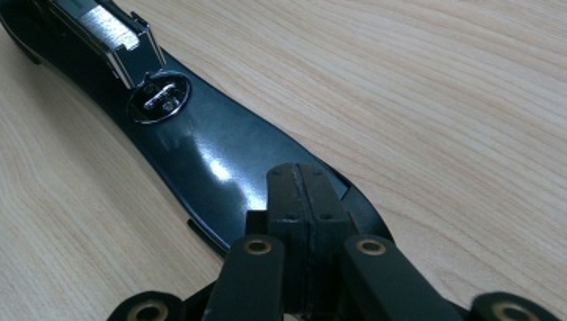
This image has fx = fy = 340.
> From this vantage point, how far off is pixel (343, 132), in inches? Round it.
~6 in
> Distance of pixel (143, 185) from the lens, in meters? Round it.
~0.14 m
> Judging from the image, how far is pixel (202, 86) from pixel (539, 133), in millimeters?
~141 mm
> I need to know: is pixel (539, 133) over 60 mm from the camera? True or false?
true
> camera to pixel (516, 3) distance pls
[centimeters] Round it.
~18 cm
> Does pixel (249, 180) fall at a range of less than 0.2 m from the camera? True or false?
true
